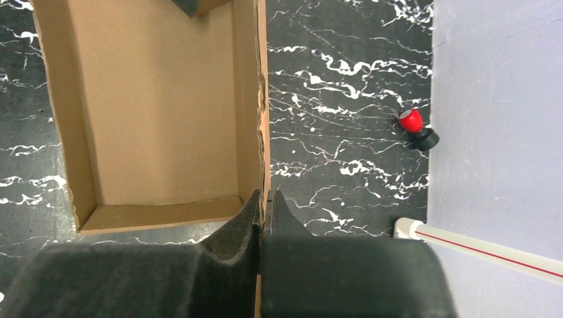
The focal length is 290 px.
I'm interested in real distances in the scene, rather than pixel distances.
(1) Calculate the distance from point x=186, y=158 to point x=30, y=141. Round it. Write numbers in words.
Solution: seven inches
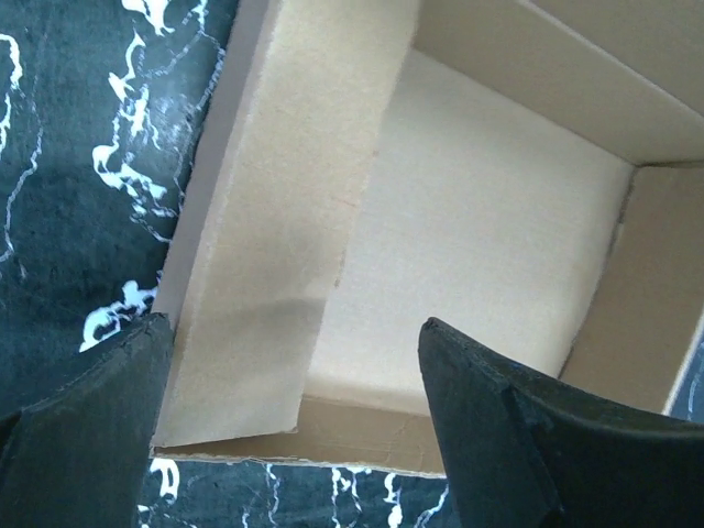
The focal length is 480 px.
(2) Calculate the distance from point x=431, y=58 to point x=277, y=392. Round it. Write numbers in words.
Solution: seven inches
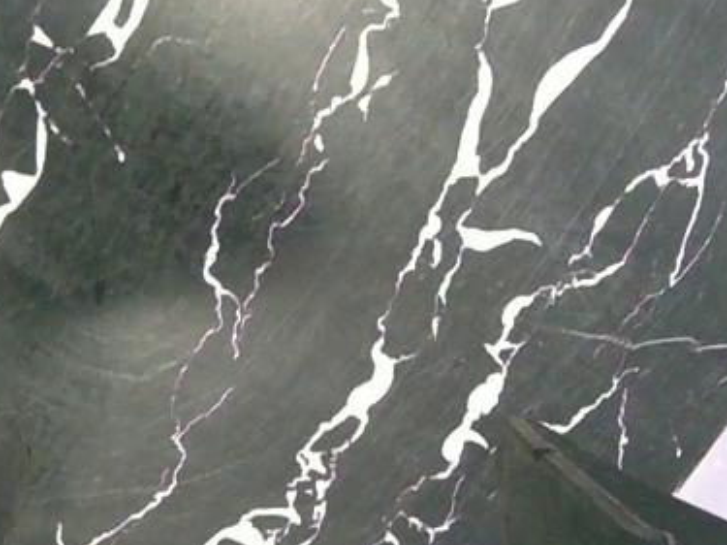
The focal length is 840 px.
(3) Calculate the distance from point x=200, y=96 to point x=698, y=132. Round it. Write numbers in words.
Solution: five inches
